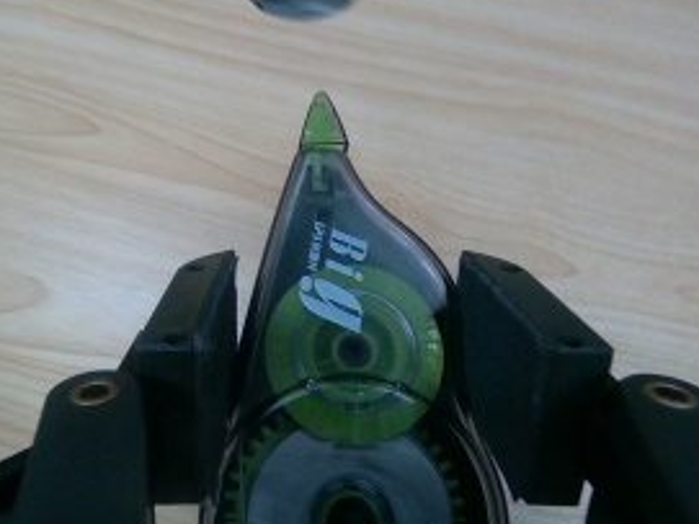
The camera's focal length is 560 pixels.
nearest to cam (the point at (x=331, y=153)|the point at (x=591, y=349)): the point at (x=591, y=349)
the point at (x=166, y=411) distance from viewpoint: 69mm
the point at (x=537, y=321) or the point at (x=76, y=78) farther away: the point at (x=76, y=78)
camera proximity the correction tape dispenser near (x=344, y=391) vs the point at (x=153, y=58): the correction tape dispenser near (x=344, y=391)
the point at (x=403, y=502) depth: 77mm
